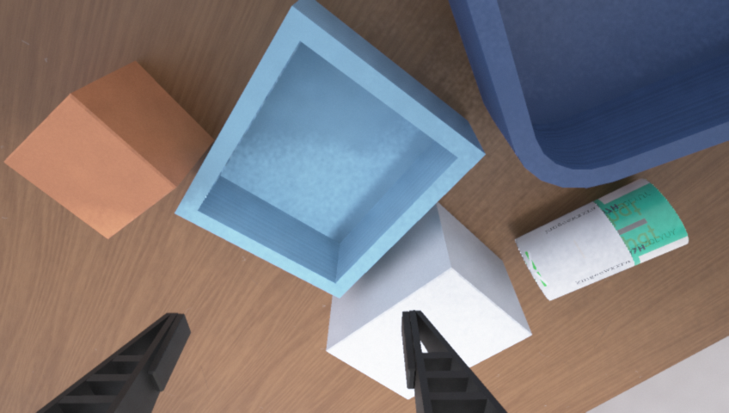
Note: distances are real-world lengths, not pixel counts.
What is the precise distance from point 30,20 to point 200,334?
0.19 m

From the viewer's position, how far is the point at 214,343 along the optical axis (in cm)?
25.9

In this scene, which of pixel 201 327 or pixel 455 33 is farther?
pixel 201 327

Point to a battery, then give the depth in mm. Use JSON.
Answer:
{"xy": [602, 238], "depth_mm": 168}

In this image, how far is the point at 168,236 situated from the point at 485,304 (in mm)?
163

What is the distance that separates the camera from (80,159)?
0.446 feet

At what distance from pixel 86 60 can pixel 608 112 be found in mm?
209

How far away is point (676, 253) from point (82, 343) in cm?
36.3

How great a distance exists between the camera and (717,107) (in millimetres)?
129

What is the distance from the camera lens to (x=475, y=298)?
16.0cm

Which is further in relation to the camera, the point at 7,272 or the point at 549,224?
the point at 7,272

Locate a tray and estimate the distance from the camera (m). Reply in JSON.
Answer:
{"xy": [327, 155], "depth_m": 0.177}

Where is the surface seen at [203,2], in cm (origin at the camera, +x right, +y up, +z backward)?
(-6.0, 7.6, -14.6)

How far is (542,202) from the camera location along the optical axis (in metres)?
0.19

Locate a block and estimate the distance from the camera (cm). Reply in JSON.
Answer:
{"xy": [431, 284], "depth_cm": 15.6}

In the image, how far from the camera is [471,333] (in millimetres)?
173

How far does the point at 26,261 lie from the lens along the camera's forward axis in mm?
221

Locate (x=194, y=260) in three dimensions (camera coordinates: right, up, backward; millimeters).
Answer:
(-94, -30, -218)

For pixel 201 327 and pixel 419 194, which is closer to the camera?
pixel 419 194

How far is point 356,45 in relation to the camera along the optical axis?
0.14 m
